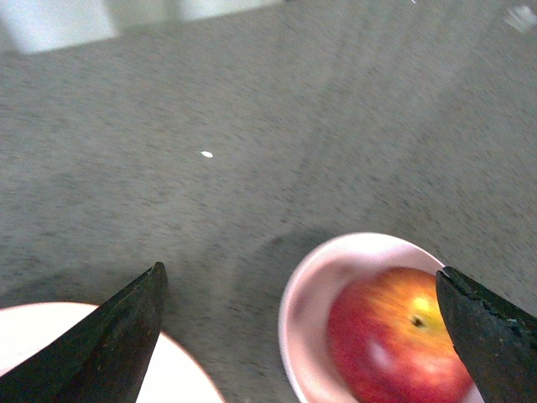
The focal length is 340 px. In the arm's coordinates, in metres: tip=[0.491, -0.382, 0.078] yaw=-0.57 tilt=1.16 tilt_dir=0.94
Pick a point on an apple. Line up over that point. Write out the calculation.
Apple: pixel (390, 346)
Going straight down, the gripper lands at: (251, 365)
Error right in the picture ≈ 0.059 m
Error up in the picture ≈ -0.003 m
Picture right, in the arm's axes = (cos(yaw), sin(yaw)) = (cos(-0.57), sin(-0.57)) = (0.842, -0.540)
Picture up, in the arm's axes = (-sin(yaw), cos(yaw)) = (0.540, 0.842)
Move = error right * picture right + error up * picture up = 0.059 * (0.842, -0.540) + (-0.003) * (0.540, 0.842) = (0.048, -0.034) m
Goal = tip + move = (0.491, -0.382) + (0.048, -0.034) = (0.539, -0.416) m
Length of the move = sqrt(0.048^2 + (-0.034)^2) = 0.059 m
Already lined up (within 0.02 m)? 0.059 >= 0.02, so no
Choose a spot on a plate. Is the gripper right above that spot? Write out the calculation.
Plate: pixel (176, 378)
Going straight down, the gripper lands at: (251, 365)
Error right in the picture ≈ -0.043 m
Error up in the picture ≈ -0.011 m
Picture right, in the arm's axes = (cos(yaw), sin(yaw)) = (cos(-0.57), sin(-0.57)) = (0.842, -0.540)
Picture up, in the arm's axes = (-sin(yaw), cos(yaw)) = (0.540, 0.842)
Move = error right * picture right + error up * picture up = -0.043 * (0.842, -0.540) + (-0.011) * (0.540, 0.842) = (-0.042, 0.014) m
Goal = tip + move = (0.491, -0.382) + (-0.042, 0.014) = (0.449, -0.368) m
Length of the move = sqrt((-0.042)^2 + 0.014^2) = 0.044 m
Lined up (within 0.02 m)? 0.044 >= 0.02, so no
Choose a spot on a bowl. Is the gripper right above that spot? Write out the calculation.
Bowl: pixel (351, 256)
Going straight down, the gripper lands at: (251, 365)
Error right in the picture ≈ 0.063 m
Error up in the picture ≈ 0.065 m
Picture right, in the arm's axes = (cos(yaw), sin(yaw)) = (cos(-0.57), sin(-0.57)) = (0.842, -0.540)
Picture up, in the arm's axes = (-sin(yaw), cos(yaw)) = (0.540, 0.842)
Move = error right * picture right + error up * picture up = 0.063 * (0.842, -0.540) + 0.065 * (0.540, 0.842) = (0.088, 0.021) m
Goal = tip + move = (0.491, -0.382) + (0.088, 0.021) = (0.579, -0.361) m
Length of the move = sqrt(0.088^2 + 0.021^2) = 0.090 m
Lined up (within 0.02 m)? 0.090 >= 0.02, so no
